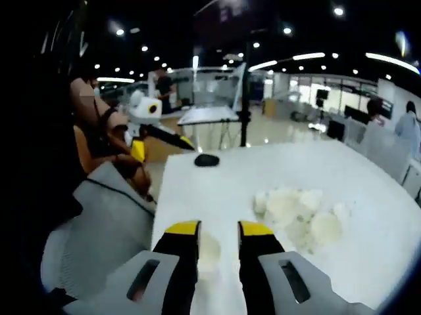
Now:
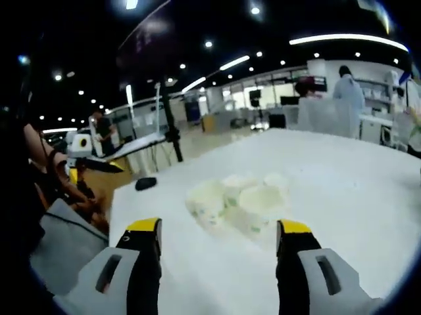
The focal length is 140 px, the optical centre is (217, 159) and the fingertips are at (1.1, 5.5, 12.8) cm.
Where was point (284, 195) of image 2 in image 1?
[343, 228]
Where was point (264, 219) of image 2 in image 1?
[321, 244]
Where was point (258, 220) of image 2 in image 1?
[317, 243]
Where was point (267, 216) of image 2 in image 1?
[324, 242]
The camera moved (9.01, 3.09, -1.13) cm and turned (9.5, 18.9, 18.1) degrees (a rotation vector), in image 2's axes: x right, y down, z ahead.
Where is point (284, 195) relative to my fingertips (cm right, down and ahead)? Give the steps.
In image 1: (343, 228)
Lens distortion: too large to triangulate
Estimated depth ≈ 23.4 cm
Right of the camera ≈ 12.5 cm
Down from the camera ≈ 6.8 cm
From the fingertips = (right, down, depth) - fingertips = (12.5, 6.8, 23.4) - (1.1, 5.5, 12.8) = (11.4, 1.3, 10.6) cm
Between the fingers? no
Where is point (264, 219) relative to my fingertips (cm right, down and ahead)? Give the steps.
In image 1: (321, 244)
Lens distortion: too large to triangulate
Estimated depth ≈ 19.0 cm
Right of the camera ≈ 7.0 cm
Down from the camera ≈ 9.1 cm
From the fingertips = (right, down, depth) - fingertips = (7.0, 9.1, 19.0) - (1.1, 5.5, 12.8) = (5.9, 3.6, 6.2) cm
Between the fingers? no
